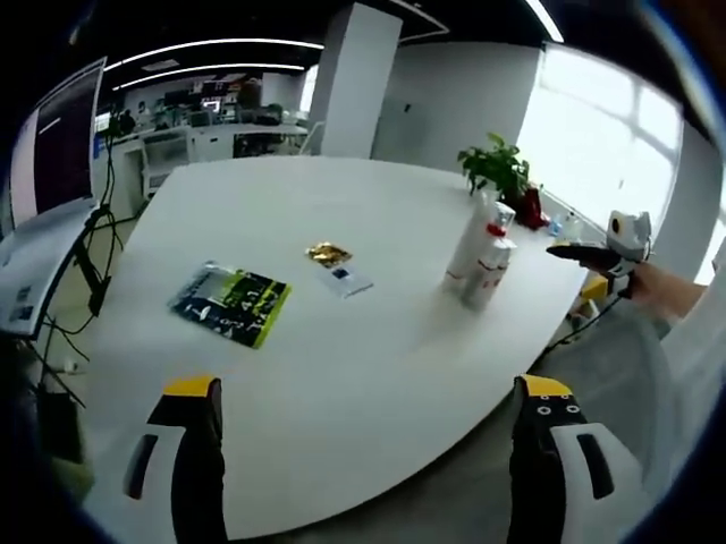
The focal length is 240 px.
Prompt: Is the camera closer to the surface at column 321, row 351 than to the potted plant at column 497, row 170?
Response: yes

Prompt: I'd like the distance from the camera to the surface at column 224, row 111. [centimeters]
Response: The camera is 325.3cm from the surface at column 224, row 111.

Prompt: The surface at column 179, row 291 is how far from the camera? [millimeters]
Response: The surface at column 179, row 291 sits about 274mm away.

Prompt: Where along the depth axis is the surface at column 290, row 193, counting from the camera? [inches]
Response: Close to 25.0in.

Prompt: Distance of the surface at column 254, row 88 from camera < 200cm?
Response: no

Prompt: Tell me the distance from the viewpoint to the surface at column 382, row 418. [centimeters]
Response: Maybe 21.5cm.

